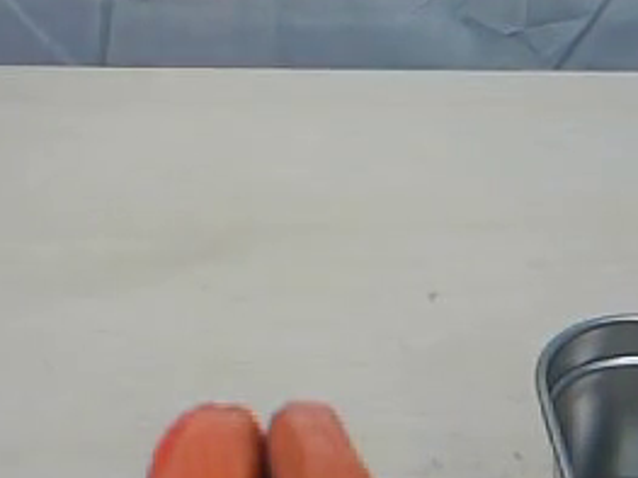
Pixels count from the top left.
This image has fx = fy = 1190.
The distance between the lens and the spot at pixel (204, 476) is 10.0 centimetres.
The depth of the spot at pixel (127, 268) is 51.6 centimetres.
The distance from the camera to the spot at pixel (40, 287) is 50.1 centimetres.
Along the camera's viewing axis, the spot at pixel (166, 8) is 76.9 centimetres out.
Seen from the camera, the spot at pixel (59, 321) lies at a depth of 48.1 centimetres.
